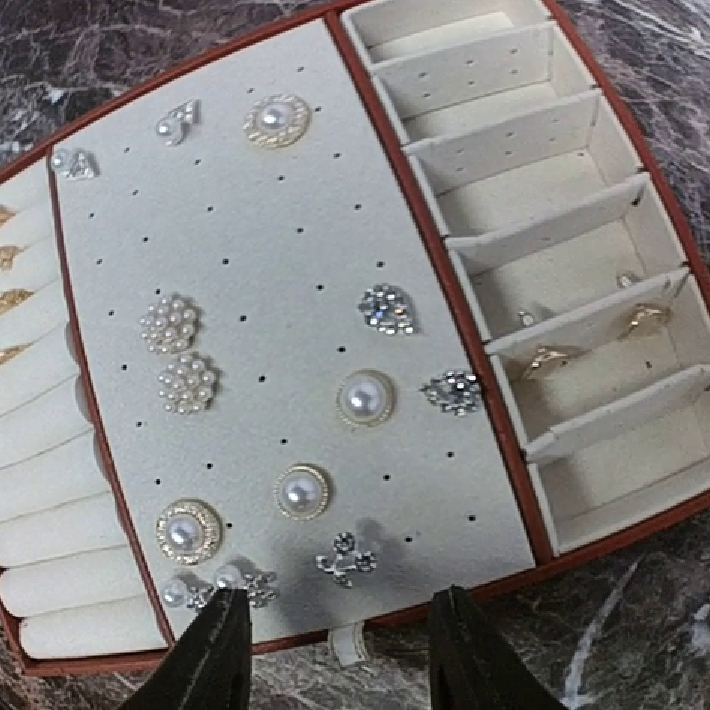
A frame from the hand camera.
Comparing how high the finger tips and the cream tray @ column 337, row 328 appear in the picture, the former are lower.
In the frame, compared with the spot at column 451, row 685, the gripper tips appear higher.
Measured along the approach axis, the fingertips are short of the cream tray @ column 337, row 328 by 4.0cm.
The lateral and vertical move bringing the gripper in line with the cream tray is 0.1cm to the left and 4.4cm up.
